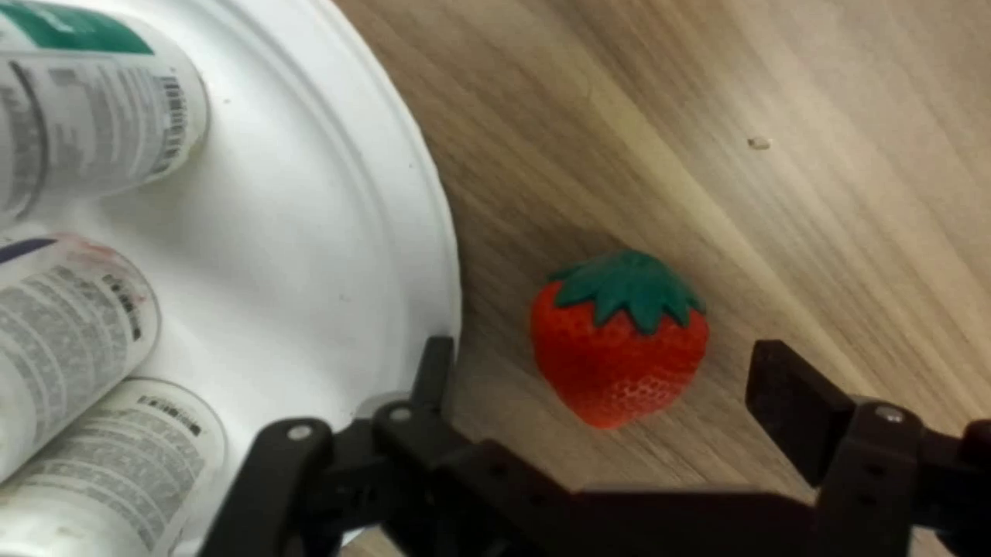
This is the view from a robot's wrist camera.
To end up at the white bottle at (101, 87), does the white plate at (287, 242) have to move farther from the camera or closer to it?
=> closer
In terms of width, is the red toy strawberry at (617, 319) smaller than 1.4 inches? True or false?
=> false
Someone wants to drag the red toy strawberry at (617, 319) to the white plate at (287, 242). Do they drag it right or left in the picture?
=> left
